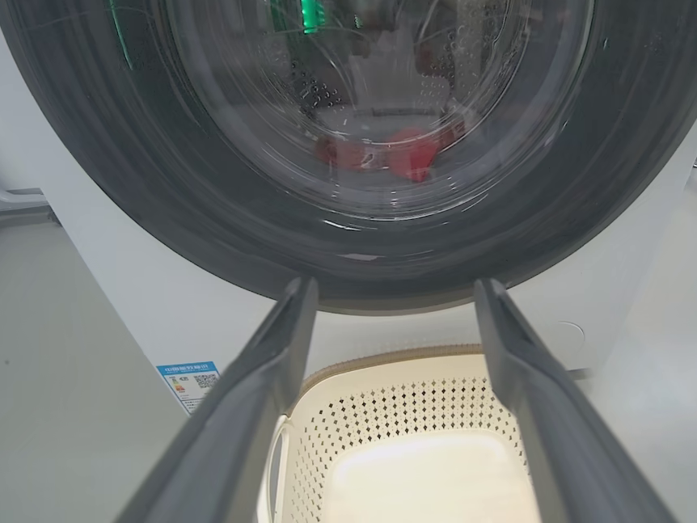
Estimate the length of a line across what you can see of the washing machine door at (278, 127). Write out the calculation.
Real size ≈ 45.4 cm
Edge pixels: (52, 127), (690, 127)
Size in pixels = 690 − 52 = 638 px
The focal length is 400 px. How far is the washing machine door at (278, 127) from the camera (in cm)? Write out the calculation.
Depth = focal length × real size ÷ size in pixels = 400 × 45.4 ÷ 638 = 28.5 cm
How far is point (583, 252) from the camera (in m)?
0.417
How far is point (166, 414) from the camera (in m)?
0.551
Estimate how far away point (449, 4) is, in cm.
30.7
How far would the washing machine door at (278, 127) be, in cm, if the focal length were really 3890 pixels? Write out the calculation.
Depth = focal length × real size ÷ size in pixels = 3890 × 45.4 ÷ 638 = 276.8 cm
